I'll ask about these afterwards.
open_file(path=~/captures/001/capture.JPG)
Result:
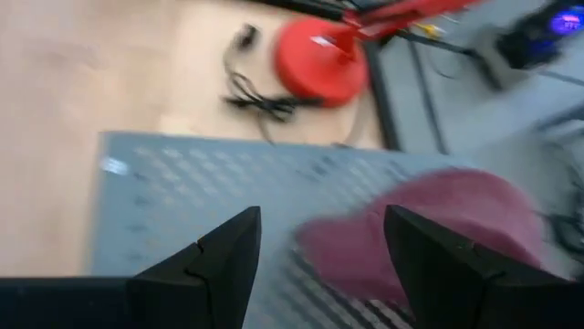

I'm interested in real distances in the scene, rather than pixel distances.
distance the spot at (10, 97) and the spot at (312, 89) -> 0.333 metres
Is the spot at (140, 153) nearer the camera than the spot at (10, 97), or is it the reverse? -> the spot at (140, 153)
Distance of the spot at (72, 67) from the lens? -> 0.329 metres
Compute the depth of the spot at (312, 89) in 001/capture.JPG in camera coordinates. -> 0.400 metres
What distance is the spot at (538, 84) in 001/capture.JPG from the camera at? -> 2.326 metres
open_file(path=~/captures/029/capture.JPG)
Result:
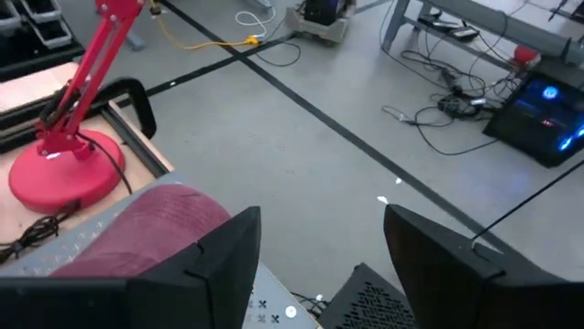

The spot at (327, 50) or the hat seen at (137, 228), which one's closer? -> the hat seen at (137, 228)
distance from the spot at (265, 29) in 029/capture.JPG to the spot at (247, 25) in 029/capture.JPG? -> 0.157 metres
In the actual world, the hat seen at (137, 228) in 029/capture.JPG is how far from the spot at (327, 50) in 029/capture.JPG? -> 2.318 metres
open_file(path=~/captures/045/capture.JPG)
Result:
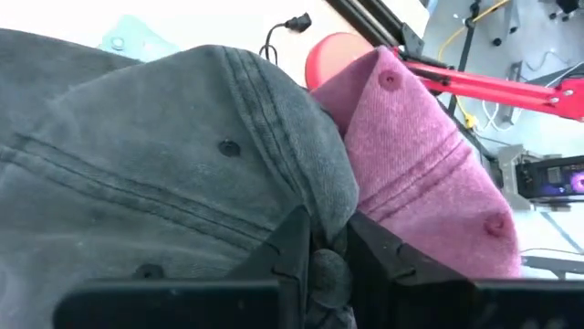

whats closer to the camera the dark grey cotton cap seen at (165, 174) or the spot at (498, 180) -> the dark grey cotton cap seen at (165, 174)
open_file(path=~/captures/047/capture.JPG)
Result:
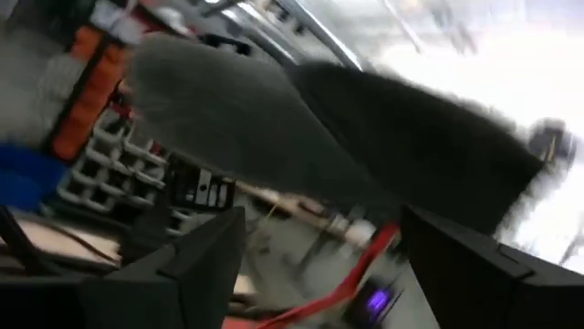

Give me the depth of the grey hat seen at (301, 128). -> 0.139 metres
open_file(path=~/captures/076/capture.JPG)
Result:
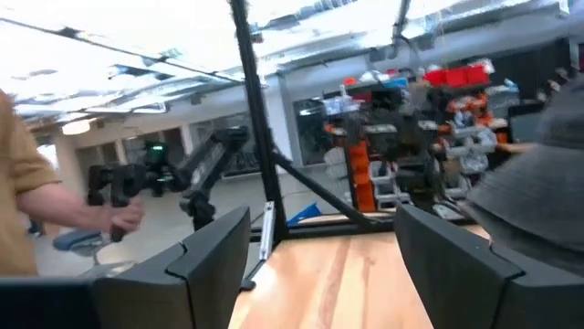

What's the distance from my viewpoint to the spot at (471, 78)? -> 2.208 metres
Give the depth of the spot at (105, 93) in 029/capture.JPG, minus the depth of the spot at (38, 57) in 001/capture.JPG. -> 0.202 metres
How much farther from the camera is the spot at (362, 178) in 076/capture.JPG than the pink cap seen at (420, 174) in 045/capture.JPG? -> 2.851 metres
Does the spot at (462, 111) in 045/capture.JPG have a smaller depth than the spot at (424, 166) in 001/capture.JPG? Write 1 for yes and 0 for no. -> 0
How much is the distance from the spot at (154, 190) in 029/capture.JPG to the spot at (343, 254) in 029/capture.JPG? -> 1.112 metres
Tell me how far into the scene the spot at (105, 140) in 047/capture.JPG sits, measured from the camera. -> 2.070 metres
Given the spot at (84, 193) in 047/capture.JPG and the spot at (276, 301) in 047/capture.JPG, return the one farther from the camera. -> the spot at (276, 301) in 047/capture.JPG
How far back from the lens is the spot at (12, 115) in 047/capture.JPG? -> 2.355 metres
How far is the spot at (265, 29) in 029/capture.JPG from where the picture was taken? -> 2.404 metres
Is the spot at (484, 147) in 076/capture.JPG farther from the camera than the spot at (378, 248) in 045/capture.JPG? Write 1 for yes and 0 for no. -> 1
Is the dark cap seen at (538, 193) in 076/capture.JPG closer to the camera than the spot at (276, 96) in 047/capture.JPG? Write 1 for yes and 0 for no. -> 0
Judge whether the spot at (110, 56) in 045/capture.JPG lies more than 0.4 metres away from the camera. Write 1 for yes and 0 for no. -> 0
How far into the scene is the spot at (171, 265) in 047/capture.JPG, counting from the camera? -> 0.062 metres
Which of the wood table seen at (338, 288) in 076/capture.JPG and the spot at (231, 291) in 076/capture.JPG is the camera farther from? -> the wood table seen at (338, 288) in 076/capture.JPG
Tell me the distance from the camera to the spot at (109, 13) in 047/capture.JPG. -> 2.438 metres
